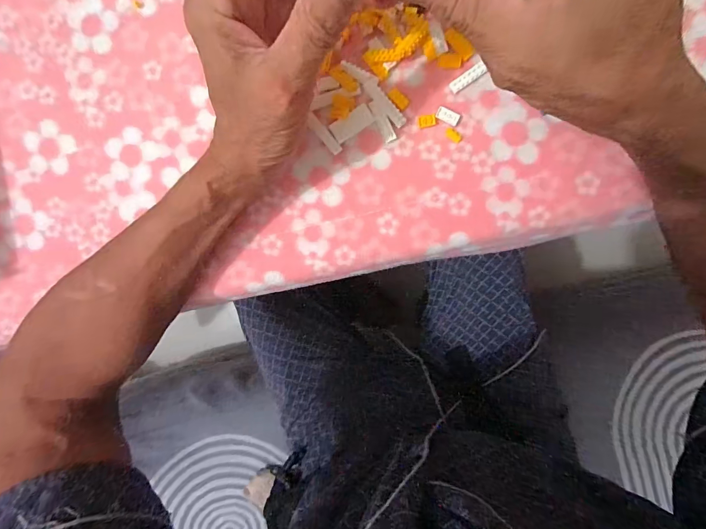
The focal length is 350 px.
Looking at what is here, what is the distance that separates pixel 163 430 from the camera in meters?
0.615

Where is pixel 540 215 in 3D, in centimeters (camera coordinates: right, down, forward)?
(13.8, -3.6, 26.0)

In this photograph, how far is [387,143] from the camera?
0.263 meters

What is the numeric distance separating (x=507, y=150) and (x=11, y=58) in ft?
1.312

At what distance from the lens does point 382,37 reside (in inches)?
10.13

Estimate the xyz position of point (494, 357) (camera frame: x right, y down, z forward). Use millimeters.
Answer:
(189, 123, 471)

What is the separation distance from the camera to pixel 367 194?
0.268m

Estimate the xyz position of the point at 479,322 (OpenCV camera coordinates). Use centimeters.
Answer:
(17.5, 8.0, 48.8)

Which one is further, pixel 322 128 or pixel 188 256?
pixel 322 128

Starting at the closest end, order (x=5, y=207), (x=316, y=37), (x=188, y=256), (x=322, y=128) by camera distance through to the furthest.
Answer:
(x=316, y=37) < (x=188, y=256) < (x=322, y=128) < (x=5, y=207)

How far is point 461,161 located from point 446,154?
0.039 ft

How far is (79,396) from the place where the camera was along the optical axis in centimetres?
23.3

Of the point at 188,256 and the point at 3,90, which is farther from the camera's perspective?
the point at 3,90

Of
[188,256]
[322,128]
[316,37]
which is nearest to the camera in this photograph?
[316,37]

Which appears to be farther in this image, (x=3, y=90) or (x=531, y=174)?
(x=3, y=90)

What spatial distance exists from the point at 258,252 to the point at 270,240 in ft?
0.045

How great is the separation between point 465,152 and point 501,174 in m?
0.031

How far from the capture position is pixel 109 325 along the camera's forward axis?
0.233 metres

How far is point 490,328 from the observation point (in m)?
0.477

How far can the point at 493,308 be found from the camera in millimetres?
477

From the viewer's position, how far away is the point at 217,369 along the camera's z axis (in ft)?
2.355

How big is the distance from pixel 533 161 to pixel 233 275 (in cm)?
24.1

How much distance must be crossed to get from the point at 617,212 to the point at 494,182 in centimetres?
9.5
